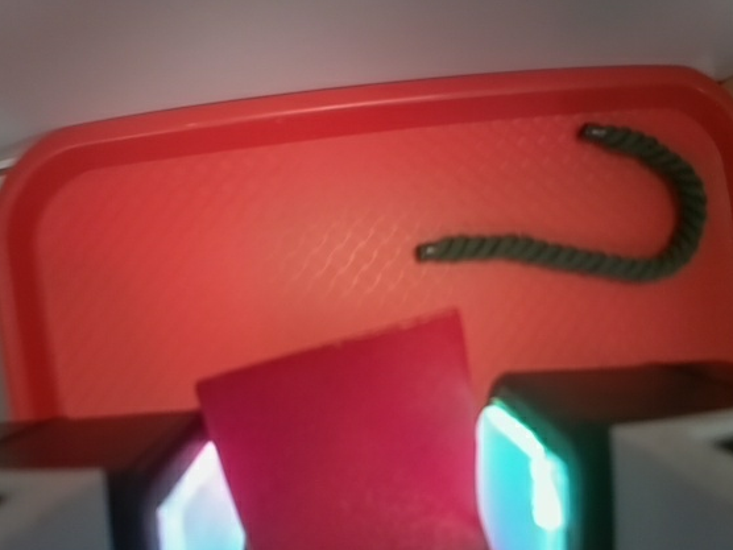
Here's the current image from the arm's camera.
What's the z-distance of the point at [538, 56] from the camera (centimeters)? 20.3 centimeters
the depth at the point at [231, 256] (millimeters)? 215 millimeters
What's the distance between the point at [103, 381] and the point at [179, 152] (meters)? 0.121 meters
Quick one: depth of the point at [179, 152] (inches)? 8.3 inches
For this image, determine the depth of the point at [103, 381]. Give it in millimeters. 209 millimeters
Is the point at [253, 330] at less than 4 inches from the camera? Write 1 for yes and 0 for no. 0
